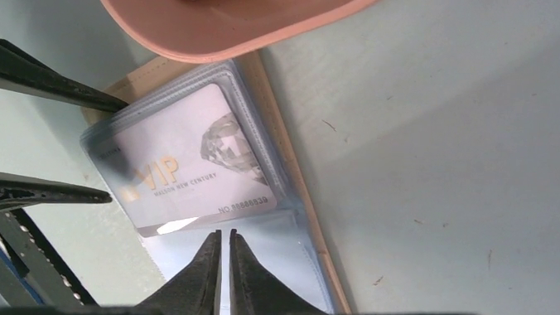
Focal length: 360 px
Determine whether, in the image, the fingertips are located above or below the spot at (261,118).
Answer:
below
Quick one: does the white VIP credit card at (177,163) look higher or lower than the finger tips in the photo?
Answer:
higher
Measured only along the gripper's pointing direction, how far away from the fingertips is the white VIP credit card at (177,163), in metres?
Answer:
0.029 metres
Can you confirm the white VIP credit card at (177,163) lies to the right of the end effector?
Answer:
nope
